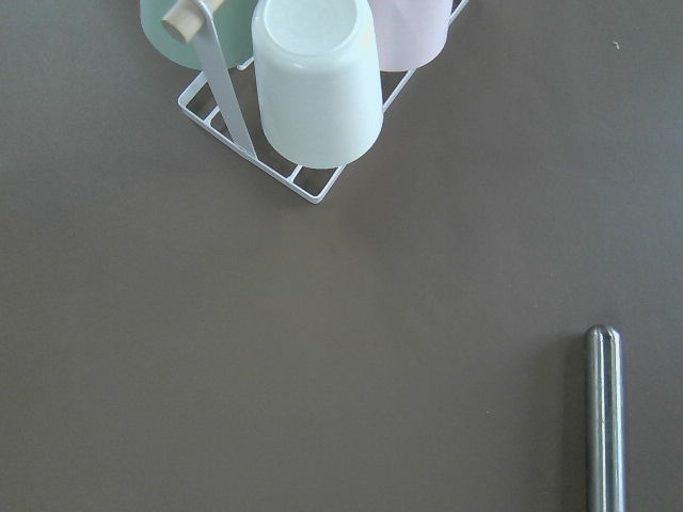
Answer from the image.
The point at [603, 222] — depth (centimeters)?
38.9 centimeters.

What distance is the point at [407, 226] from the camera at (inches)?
15.0 inches.

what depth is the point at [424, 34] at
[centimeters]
28.9 centimeters.

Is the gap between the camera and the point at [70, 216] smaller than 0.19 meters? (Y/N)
N.

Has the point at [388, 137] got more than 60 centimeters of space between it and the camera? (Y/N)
N.

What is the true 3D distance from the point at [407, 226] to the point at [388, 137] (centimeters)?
7.4 centimeters.

